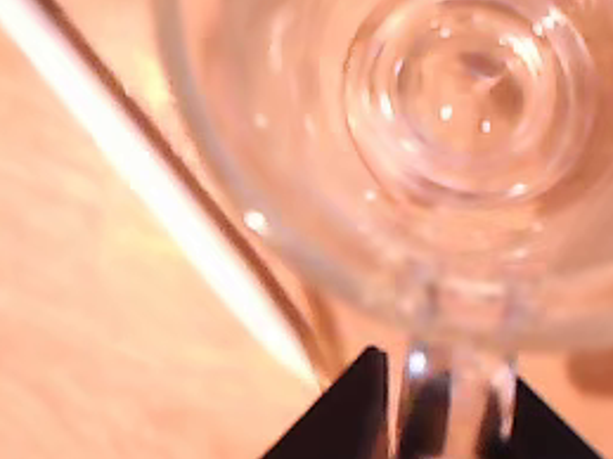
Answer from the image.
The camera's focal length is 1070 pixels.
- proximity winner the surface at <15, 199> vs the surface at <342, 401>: the surface at <342, 401>
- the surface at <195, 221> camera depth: 0.22 metres
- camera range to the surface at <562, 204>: 0.20 metres
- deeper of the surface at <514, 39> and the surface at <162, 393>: the surface at <162, 393>
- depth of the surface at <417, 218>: 0.21 metres
